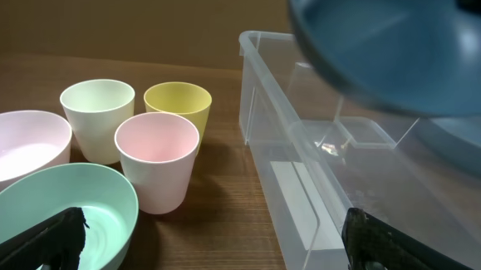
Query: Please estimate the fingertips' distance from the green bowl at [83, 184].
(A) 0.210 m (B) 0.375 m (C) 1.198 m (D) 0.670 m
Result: A
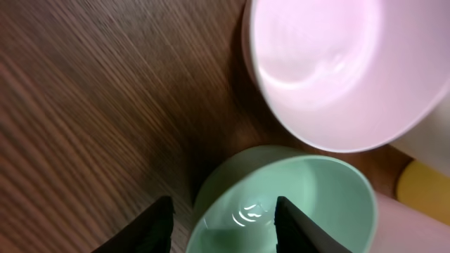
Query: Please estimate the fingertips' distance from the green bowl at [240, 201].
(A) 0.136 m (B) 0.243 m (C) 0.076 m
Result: C
